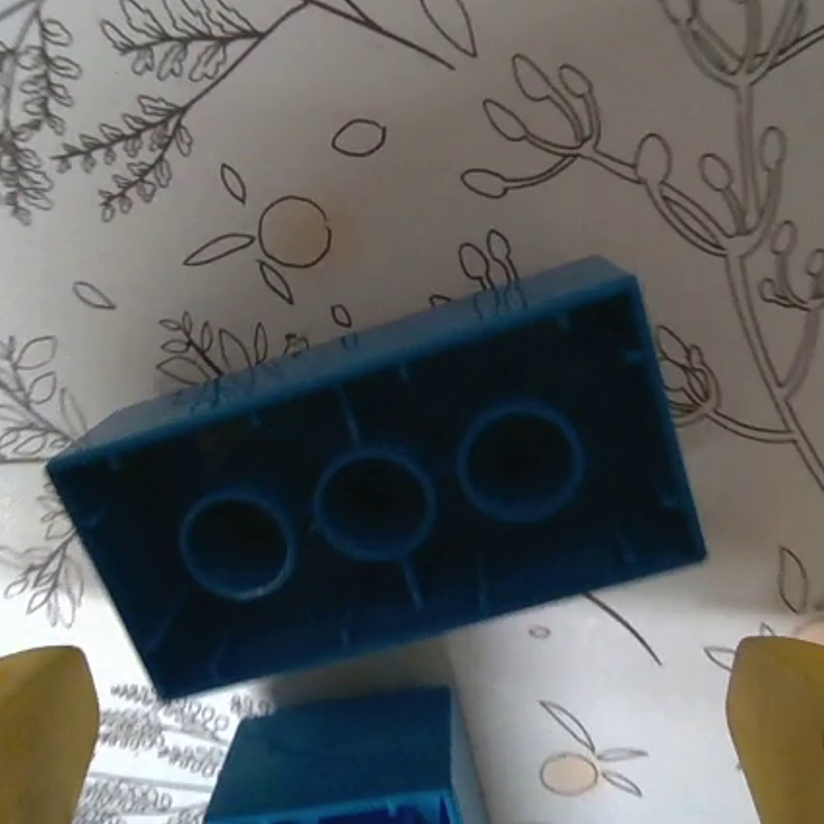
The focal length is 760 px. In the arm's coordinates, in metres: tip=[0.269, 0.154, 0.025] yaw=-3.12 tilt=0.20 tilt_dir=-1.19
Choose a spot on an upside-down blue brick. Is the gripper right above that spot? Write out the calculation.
Upside-down blue brick: at (377, 489)
Spot straight below the gripper: (418, 611)
Offset right in the picture ≈ -0.003 m
Offset up in the picture ≈ 0.024 m
Picture right, in the arm's axes = (cos(yaw), sin(yaw)) = (cos(-3.12), sin(-3.12)) = (-1.000, -0.022)
Picture up, in the arm's axes = (-sin(yaw), cos(yaw)) = (0.022, -1.000)
Move = offset right * picture right + offset up * picture up = -0.003 * (-1.000, -0.022) + 0.024 * (0.022, -1.000) = (0.004, -0.024) m
New position = tip + move = (0.269, 0.154) + (0.004, -0.024) = (0.273, 0.130) m
Distance to move = sqrt(0.004^2 + (-0.024)^2) = 0.024 m
Lined up (within 0.02 m)? 0.024 >= 0.02, so no
